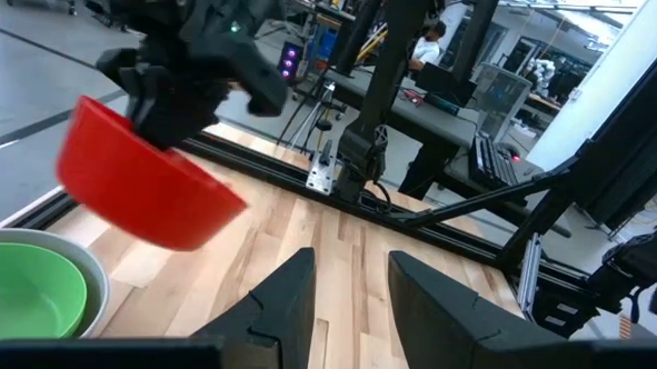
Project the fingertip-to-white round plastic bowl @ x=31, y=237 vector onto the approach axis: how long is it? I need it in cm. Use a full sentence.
Looking down the gripper's axis, the fingertips are behind the white round plastic bowl @ x=31, y=237 by 19.3 centimetres.
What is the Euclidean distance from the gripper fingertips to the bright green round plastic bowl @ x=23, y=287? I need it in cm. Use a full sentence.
From the fingertips, the distance to the bright green round plastic bowl @ x=23, y=287 comes to 35.7 centimetres.
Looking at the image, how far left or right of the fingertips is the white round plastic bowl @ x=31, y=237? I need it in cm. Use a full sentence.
Compared with the fingertips, the white round plastic bowl @ x=31, y=237 sits off to the side by 27.1 centimetres to the left.
